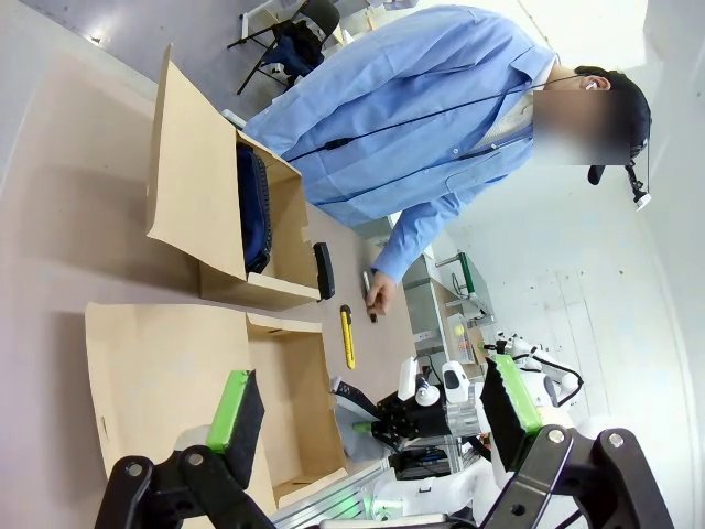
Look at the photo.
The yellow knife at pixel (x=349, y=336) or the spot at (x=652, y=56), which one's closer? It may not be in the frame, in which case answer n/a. the yellow knife at pixel (x=349, y=336)
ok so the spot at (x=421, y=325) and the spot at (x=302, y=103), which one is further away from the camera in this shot the spot at (x=421, y=325)
